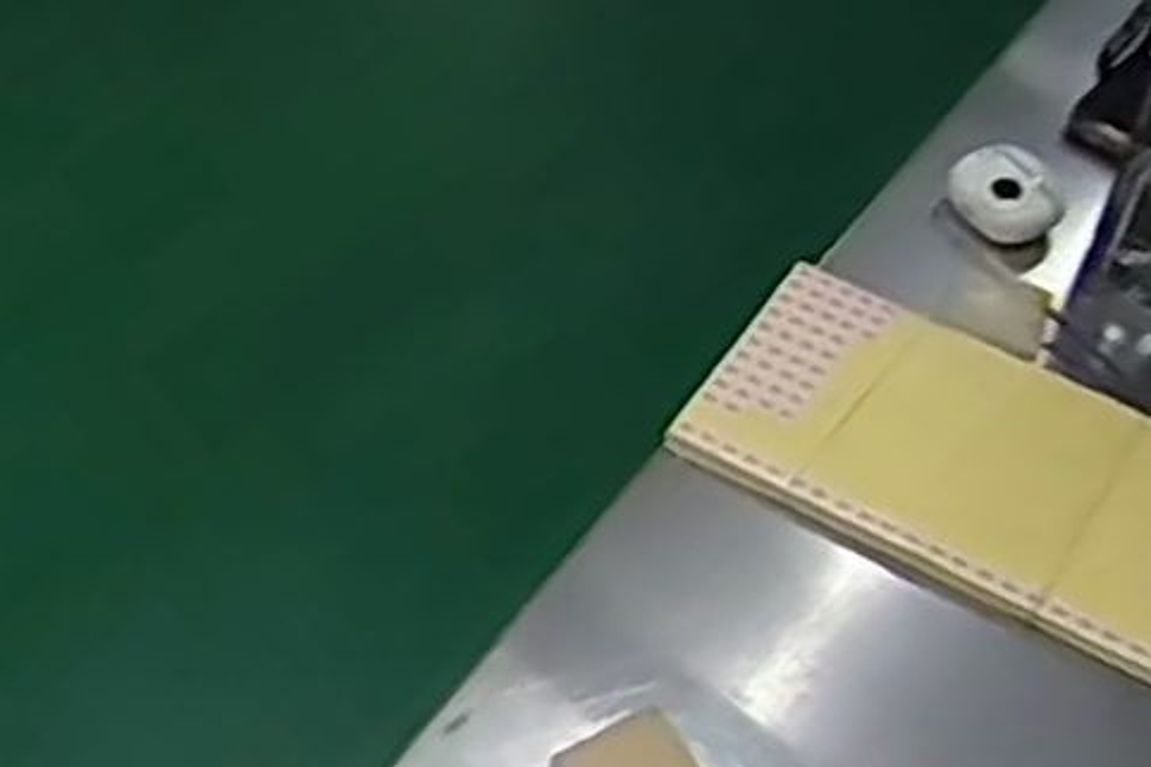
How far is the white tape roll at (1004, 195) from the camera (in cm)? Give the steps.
Opposite edges: (945, 199), (1060, 200)
Real size: about 5.3 cm
Size in pixels = sqrt((1060 - 945)^2 + (200 - 199)^2) = 115 px
Focal length: about 1590 px
Distance = focal length * real size / size in pixels = 1590 * 5.3 / 115 = 73.3 cm
